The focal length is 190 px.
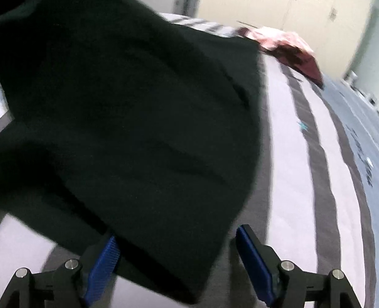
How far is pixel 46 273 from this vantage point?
0.054m

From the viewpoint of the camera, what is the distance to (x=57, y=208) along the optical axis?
0.111 metres

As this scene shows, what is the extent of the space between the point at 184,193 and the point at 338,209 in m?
0.195

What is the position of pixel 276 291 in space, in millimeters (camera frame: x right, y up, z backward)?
(37, -54, -56)

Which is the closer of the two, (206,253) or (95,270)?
(95,270)

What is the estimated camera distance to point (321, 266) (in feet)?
0.396

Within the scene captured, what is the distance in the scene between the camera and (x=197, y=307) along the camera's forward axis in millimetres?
89

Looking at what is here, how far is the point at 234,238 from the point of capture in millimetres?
125

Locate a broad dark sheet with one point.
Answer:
[130,124]

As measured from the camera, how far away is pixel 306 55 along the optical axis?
555mm

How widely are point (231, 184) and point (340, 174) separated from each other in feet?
0.673

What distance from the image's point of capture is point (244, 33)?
783mm

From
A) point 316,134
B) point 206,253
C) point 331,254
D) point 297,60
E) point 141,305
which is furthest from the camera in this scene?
point 297,60

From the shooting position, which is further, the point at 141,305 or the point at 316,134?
the point at 316,134

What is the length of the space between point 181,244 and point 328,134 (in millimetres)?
339

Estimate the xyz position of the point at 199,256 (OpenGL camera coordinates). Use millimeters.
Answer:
(7, -64, -107)

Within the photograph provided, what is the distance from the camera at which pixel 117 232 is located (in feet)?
0.327
